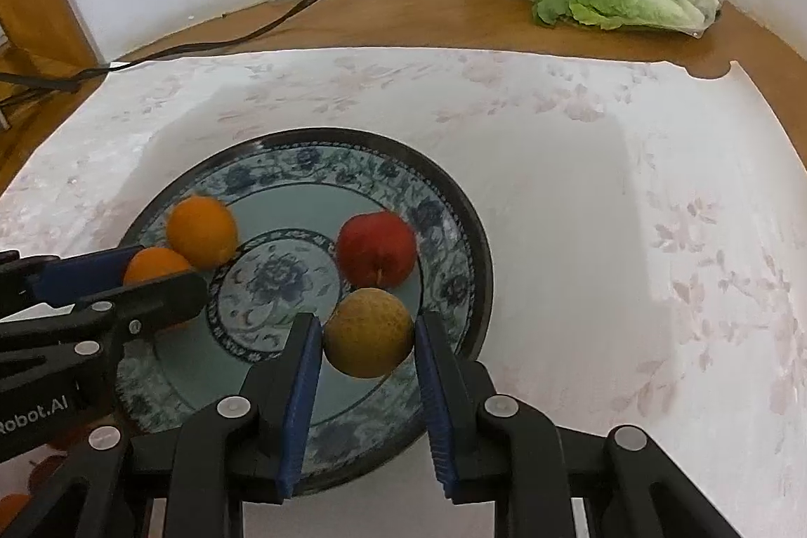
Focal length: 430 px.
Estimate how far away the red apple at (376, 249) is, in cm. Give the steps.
Real size: about 3.1 cm
Edge pixels: (336, 249), (416, 249)
Size in the image = 416 - 336 = 80 px
Depth = focal length * real size / size in the image = 430 * 3.1 / 80 = 16.7 cm
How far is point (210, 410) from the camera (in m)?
0.075
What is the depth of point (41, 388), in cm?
7.1
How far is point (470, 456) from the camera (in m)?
0.070
